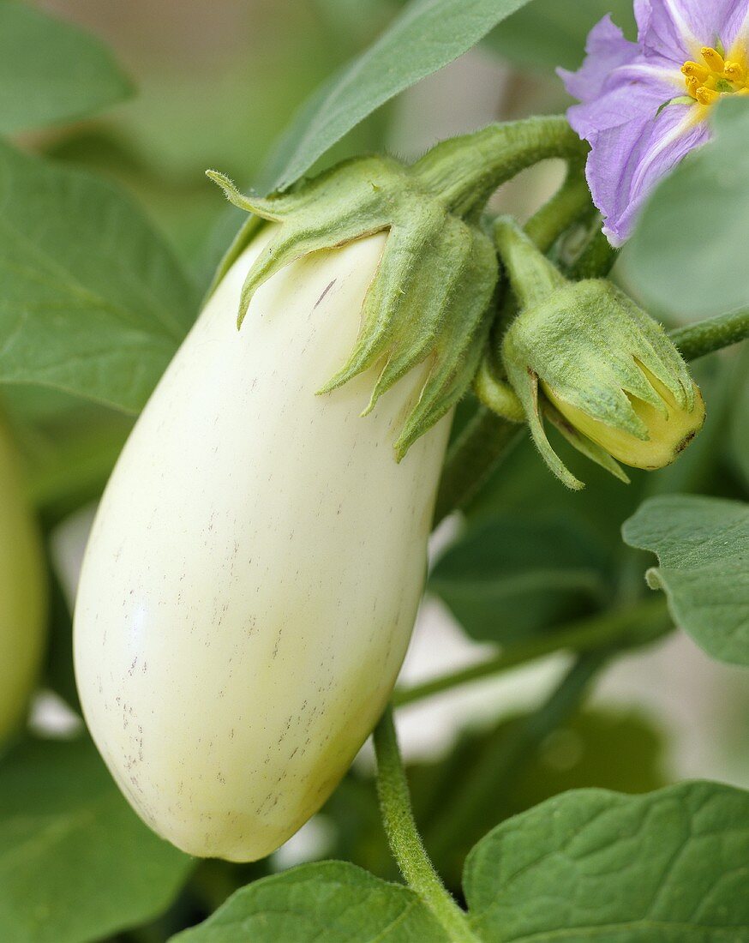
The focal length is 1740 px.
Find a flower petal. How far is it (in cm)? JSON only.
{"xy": [638, 163], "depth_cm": 34.6}
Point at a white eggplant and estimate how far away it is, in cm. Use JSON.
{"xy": [254, 565], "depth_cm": 33.3}
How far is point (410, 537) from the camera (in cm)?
34.9
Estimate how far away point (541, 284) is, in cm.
34.7
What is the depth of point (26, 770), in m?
0.468
